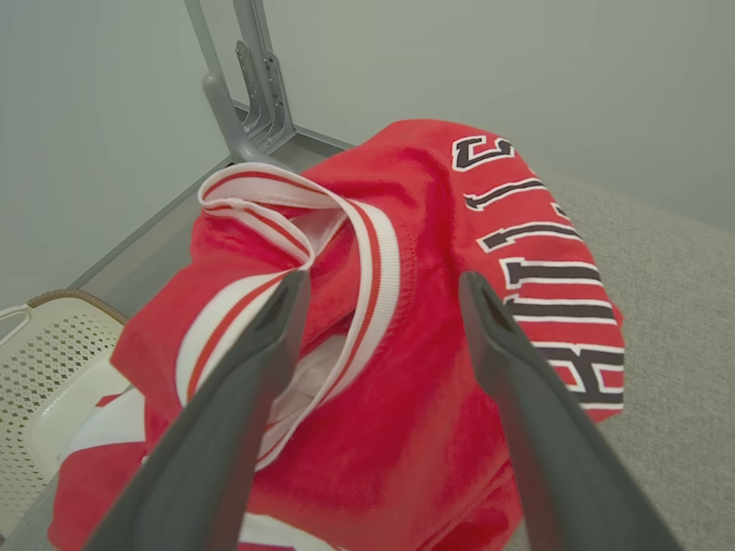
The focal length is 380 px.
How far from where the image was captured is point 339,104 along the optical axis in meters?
0.746

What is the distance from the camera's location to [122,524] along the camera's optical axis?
51mm

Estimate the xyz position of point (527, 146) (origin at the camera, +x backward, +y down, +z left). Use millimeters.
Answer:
(-592, -209, -258)

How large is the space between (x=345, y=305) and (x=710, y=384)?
0.715 ft

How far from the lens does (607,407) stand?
13.3 centimetres

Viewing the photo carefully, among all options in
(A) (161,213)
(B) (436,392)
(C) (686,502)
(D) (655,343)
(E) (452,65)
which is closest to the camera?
(B) (436,392)

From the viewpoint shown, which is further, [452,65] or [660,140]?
[452,65]

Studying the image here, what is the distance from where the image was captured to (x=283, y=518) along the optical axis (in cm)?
14.1

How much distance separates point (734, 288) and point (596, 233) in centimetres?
9.5

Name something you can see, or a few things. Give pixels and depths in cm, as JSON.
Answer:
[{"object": "garment", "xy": [419, 360], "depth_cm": 14.1}]

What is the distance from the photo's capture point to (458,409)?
13.6cm

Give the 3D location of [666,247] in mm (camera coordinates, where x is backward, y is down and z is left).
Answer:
(-268, -21, -221)

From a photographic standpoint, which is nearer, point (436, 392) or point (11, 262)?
point (436, 392)

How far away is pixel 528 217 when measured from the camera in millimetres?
154

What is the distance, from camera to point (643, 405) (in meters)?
0.199

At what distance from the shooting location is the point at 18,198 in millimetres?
500

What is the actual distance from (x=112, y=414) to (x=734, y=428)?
0.323 metres

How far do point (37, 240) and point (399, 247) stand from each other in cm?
65.1
